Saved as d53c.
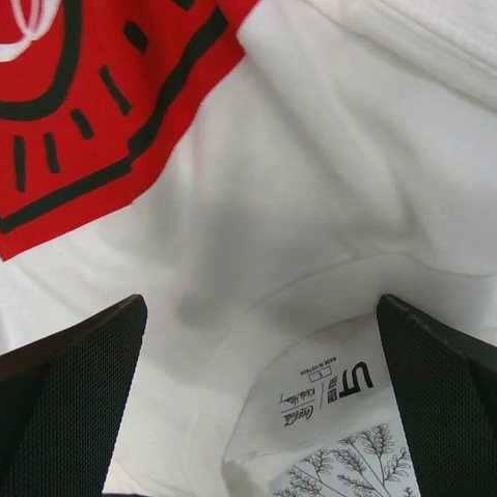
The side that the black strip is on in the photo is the left.
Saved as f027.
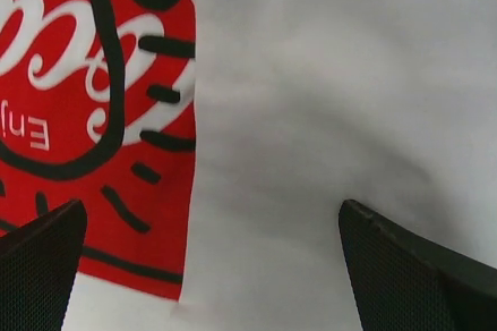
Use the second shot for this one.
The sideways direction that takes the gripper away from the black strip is right.
